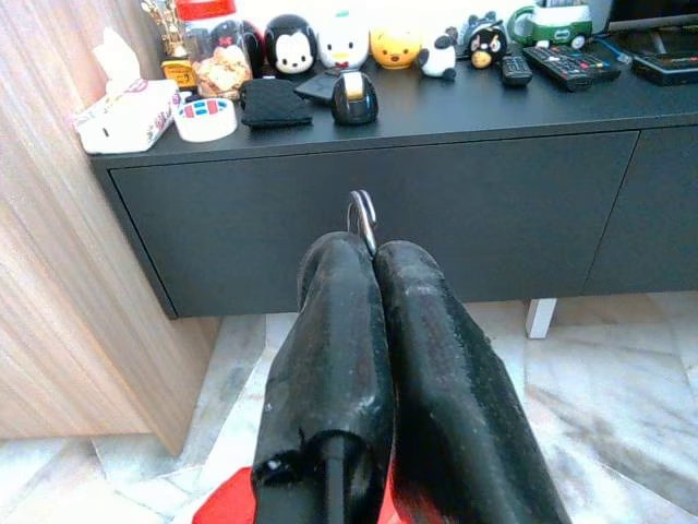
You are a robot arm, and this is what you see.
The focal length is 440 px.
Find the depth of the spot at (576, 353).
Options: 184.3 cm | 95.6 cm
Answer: 95.6 cm
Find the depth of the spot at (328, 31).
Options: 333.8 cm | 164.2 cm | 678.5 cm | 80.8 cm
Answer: 80.8 cm
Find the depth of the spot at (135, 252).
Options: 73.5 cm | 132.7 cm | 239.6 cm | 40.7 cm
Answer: 73.5 cm
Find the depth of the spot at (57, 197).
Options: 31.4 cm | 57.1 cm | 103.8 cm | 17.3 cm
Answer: 57.1 cm
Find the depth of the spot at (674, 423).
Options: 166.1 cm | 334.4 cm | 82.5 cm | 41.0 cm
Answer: 82.5 cm
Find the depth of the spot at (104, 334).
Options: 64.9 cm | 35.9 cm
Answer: 64.9 cm
